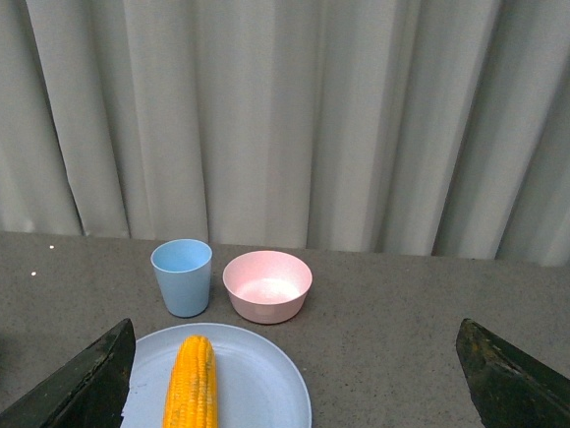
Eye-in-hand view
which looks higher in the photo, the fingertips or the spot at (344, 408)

the fingertips

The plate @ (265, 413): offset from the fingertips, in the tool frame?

right by 0.001 m / down by 0.270 m / forward by 0.172 m

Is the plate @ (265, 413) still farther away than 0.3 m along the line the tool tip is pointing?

nope

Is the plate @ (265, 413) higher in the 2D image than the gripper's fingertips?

nope

